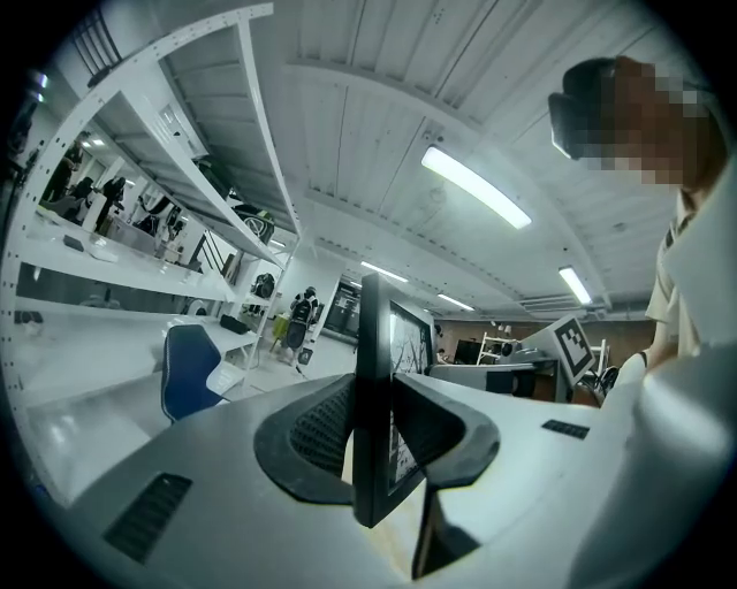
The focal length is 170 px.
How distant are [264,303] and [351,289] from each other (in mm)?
3811

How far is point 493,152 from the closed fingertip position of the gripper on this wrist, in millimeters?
1937

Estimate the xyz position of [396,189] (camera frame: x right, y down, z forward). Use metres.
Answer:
(0.317, -1.421, 2.119)

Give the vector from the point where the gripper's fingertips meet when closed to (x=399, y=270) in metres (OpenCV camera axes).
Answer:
(0.702, -0.713, 4.595)

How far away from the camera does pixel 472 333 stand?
490.9 centimetres

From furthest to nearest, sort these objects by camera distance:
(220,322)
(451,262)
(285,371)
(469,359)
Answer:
(469,359) → (451,262) → (285,371) → (220,322)

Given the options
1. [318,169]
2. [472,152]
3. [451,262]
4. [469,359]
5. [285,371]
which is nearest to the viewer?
[472,152]

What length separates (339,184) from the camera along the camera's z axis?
236.8cm

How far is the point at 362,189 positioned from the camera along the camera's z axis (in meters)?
2.324

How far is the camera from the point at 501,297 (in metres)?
3.768

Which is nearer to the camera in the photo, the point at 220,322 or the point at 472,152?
the point at 472,152

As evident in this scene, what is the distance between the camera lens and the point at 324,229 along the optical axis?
160.02 inches

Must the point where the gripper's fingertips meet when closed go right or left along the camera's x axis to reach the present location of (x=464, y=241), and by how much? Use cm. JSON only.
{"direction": "right", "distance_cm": 150.0}

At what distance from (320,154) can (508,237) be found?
281.9cm

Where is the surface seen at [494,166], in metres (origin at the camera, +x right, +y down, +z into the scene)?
(1.134, -1.206, 1.210)

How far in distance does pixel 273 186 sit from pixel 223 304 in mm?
1544

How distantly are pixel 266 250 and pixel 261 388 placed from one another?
176.3 cm

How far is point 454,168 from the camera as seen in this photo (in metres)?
1.157

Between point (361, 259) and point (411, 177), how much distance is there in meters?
3.218

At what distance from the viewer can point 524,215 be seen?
4.039 feet

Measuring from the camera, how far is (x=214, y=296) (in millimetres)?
854

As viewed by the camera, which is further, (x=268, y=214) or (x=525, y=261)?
(x=525, y=261)

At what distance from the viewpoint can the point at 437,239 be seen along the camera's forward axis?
2.898 m

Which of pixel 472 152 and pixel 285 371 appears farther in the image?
pixel 285 371

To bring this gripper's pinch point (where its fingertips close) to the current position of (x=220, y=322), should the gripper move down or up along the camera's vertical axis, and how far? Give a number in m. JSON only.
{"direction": "down", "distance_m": 0.230}

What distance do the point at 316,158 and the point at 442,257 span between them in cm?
264.5

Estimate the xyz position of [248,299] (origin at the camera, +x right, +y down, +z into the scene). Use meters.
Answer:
(-1.068, 0.040, 1.308)
